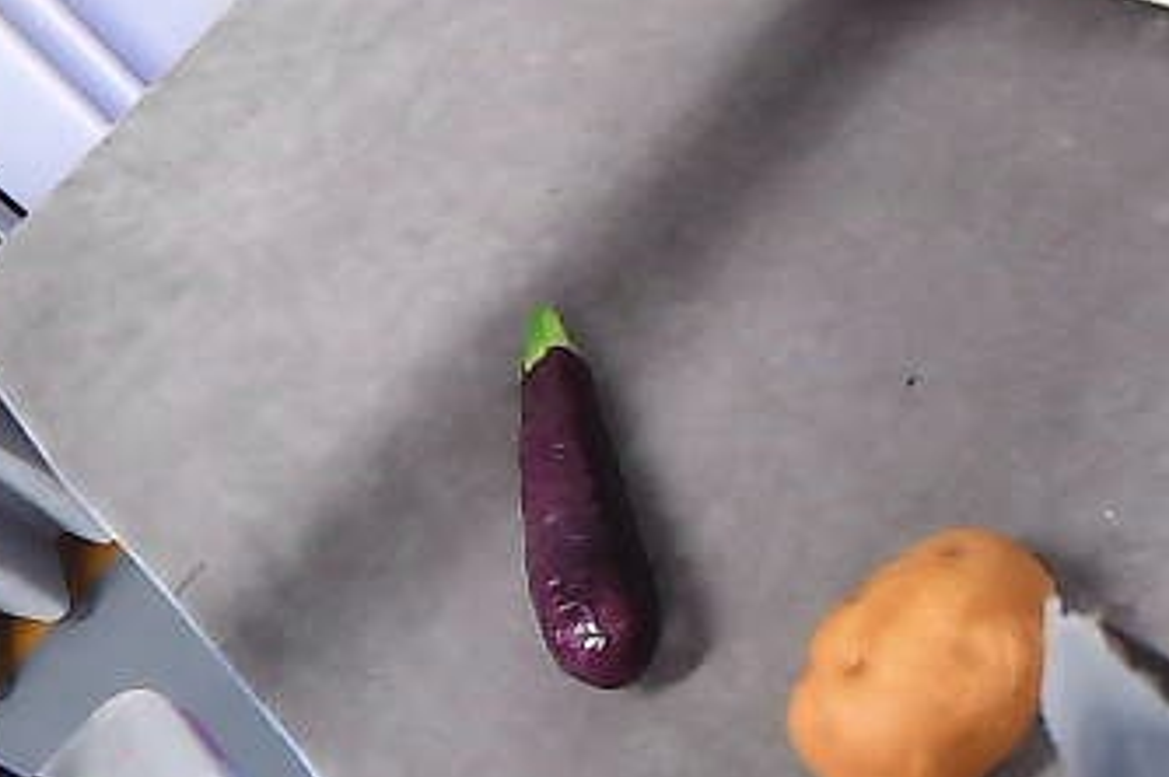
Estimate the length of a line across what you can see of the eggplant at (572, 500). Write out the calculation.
Real size ≈ 4.4 cm
Opposite edges: (518, 517), (629, 484)
Apparent size = √((629 − 518)² + (517 − 484)²) = 116 px
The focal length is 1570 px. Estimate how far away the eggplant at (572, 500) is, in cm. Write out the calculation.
Distance from the camera = focal length × real size ÷ apparent size = 1570 × 4.4 ÷ 116 = 59.6 cm
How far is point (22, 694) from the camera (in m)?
1.892
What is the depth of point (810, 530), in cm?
55.7
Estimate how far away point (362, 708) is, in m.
0.612
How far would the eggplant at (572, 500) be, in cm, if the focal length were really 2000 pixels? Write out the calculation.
Distance from the camera = focal length × real size ÷ apparent size = 2000 × 4.4 ÷ 116 = 75.9 cm
